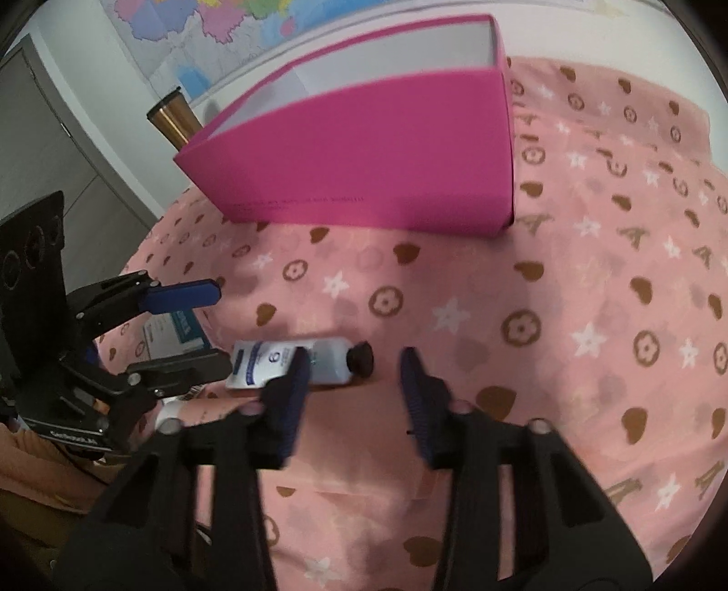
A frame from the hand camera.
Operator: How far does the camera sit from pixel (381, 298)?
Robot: That's 0.163 m.
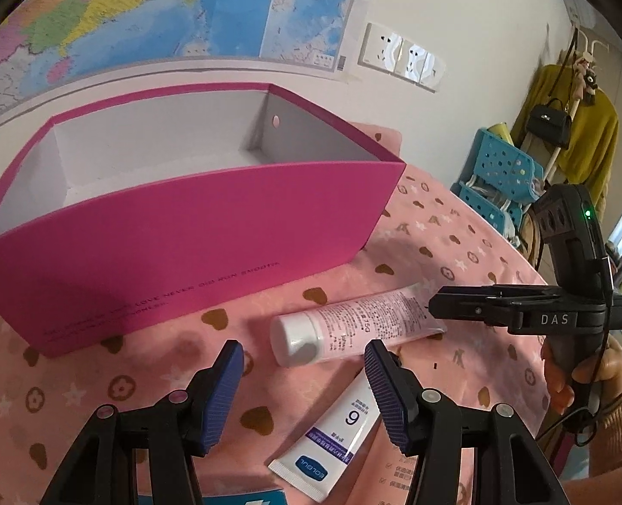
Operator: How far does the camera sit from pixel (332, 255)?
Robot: That's 0.218 m.
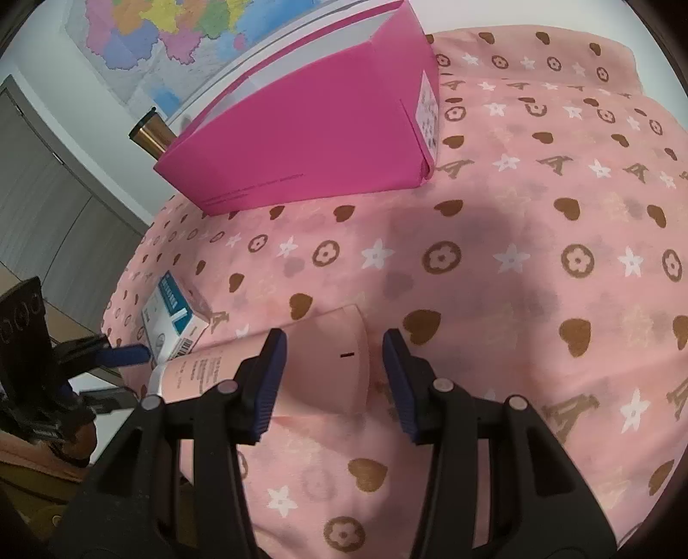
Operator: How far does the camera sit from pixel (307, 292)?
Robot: That's 0.167 m.
